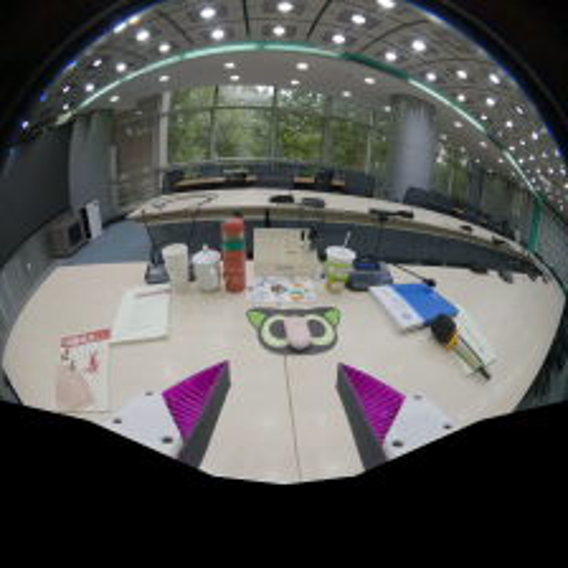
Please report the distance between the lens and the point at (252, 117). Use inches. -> approx. 156.5 in
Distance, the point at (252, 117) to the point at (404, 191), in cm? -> approx. 365.9 cm
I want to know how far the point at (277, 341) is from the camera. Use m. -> approx. 0.512 m
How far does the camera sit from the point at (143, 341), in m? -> approx. 0.459 m
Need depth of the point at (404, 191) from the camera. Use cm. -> approx. 348.7 cm
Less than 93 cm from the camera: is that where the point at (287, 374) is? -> yes
